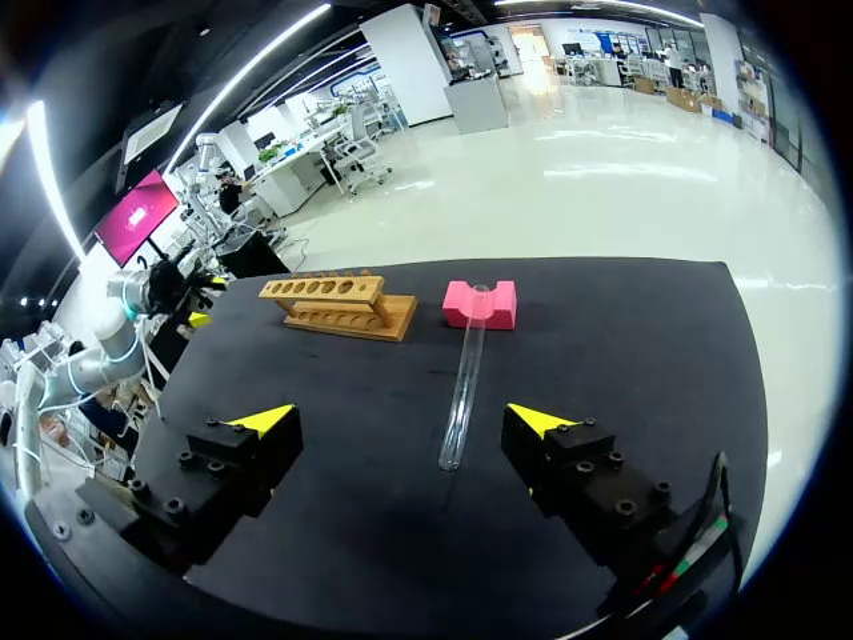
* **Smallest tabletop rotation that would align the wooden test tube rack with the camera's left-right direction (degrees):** 13
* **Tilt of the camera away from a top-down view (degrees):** 42
